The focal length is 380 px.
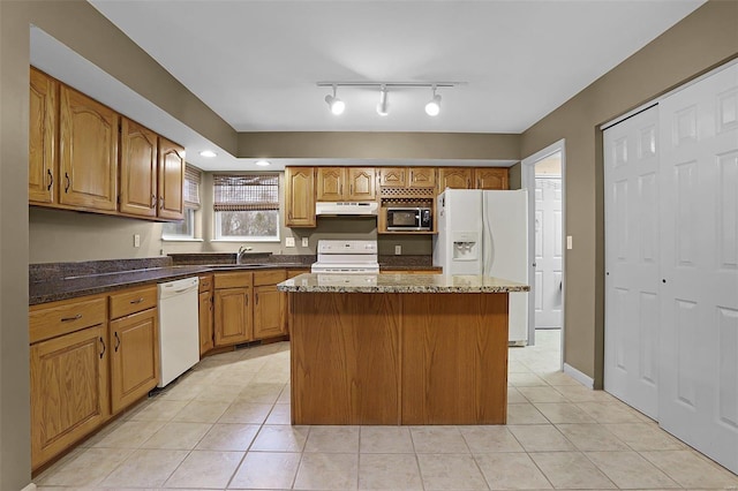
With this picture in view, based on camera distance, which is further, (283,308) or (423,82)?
(283,308)

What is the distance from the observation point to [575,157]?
3.24 metres

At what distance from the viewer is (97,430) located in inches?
89.6

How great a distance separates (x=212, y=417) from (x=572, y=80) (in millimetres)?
3643

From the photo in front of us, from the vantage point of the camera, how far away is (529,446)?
2127 millimetres

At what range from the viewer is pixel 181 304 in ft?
10.3

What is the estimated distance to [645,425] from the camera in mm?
2373

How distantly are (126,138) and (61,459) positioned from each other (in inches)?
84.7

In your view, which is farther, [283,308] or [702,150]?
[283,308]

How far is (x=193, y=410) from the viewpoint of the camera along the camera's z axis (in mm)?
2596

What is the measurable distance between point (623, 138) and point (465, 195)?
1642 millimetres

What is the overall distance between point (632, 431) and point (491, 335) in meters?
1.01

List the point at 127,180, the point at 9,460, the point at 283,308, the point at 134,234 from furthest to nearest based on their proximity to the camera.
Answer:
the point at 283,308 > the point at 134,234 > the point at 127,180 > the point at 9,460

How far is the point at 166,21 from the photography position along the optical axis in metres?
2.22

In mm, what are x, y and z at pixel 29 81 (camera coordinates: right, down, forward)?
(-1671, -809, 1854)

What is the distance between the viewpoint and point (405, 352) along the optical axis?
239 cm

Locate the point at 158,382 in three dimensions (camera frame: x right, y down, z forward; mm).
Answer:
(-1588, 1031, 2844)

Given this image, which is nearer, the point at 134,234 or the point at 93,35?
the point at 93,35

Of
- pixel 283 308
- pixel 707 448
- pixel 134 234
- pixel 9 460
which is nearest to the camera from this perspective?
pixel 9 460

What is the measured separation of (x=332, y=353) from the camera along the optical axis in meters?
2.39

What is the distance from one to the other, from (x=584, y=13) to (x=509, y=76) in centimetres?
81

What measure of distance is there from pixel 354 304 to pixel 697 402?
2009 mm

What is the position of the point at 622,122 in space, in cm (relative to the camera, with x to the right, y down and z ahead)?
(186, -90, 277)
